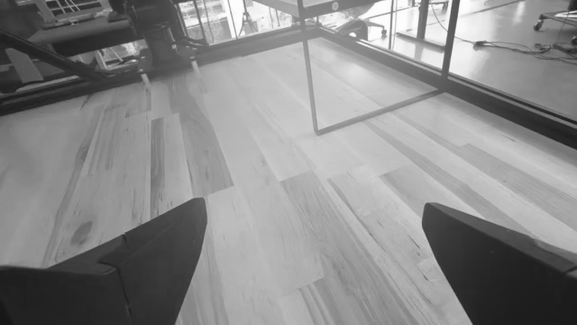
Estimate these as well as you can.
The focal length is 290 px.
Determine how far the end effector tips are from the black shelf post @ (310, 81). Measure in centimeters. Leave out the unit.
24.6
